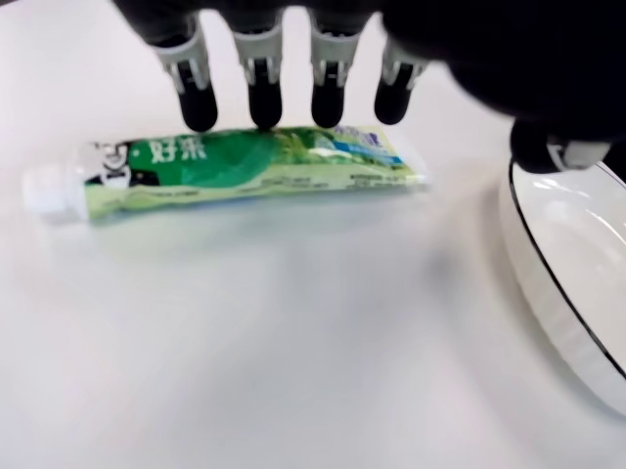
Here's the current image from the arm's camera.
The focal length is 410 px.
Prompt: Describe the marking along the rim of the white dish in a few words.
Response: A thin black line

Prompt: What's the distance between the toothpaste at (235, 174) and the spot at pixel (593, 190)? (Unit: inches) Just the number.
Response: 9.6

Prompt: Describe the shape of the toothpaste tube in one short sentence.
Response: It is long and narrow, with a cap at one end and a flattened edge at the other.

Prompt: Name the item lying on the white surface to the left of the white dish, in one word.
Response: Toothpaste

